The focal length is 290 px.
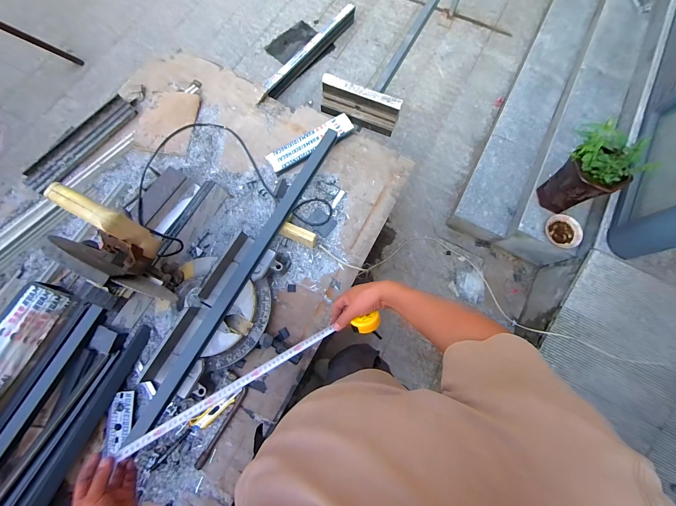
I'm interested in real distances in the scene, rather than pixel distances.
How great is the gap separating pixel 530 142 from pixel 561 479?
2.042m

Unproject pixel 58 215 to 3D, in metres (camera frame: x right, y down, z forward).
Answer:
(-0.909, -0.121, 0.934)

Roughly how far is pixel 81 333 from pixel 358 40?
2294mm

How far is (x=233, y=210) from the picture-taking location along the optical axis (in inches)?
38.73

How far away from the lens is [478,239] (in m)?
1.681

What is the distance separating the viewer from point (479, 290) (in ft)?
5.289

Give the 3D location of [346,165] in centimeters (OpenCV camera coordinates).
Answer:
(3.2, -31.5, 103.8)

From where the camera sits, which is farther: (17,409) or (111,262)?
(17,409)

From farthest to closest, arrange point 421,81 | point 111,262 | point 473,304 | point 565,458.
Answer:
1. point 421,81
2. point 473,304
3. point 111,262
4. point 565,458

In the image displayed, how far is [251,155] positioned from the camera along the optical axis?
1.044m

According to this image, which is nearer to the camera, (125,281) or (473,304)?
(125,281)

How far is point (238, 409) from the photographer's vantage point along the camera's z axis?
842mm

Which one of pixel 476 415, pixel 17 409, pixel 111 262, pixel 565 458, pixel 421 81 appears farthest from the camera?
pixel 421 81

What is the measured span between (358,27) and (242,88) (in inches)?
58.92

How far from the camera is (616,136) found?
1076 millimetres

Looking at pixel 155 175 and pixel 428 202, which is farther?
pixel 428 202

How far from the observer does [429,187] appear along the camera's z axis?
1762 millimetres

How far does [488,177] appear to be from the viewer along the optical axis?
1.635 meters

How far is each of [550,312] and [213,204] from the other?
5.074ft

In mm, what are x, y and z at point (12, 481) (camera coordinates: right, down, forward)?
(-859, 606, 760)

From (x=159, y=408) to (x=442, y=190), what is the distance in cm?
169.0

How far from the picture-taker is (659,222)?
1.190 meters

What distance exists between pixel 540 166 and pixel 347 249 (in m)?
1.340
